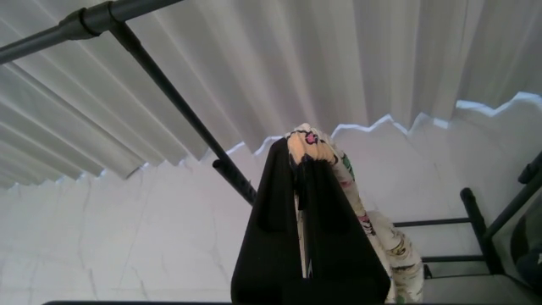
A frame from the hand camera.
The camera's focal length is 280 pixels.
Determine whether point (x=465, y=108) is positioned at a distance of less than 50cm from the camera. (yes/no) No.
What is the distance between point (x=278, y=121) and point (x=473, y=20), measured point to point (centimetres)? 88.1cm.
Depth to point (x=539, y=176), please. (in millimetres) 620mm.
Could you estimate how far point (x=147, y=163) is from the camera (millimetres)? 1807mm.
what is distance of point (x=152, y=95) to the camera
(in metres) 1.313m.
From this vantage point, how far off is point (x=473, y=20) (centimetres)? 91.1cm.
